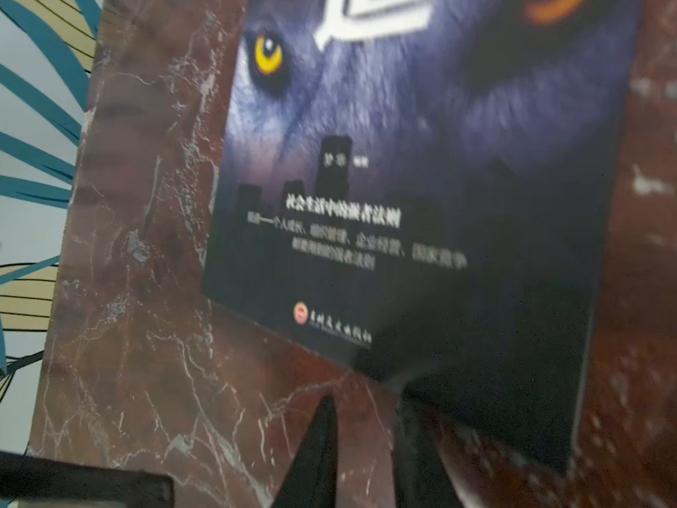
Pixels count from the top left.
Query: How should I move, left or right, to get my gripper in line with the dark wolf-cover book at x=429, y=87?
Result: Right for the dark wolf-cover book at x=429, y=87.
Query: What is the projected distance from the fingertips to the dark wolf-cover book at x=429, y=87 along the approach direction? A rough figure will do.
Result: Approx. 5 cm.
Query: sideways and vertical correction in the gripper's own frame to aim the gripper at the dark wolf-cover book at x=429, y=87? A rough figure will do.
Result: Move 2 cm to the right and 8 cm up.
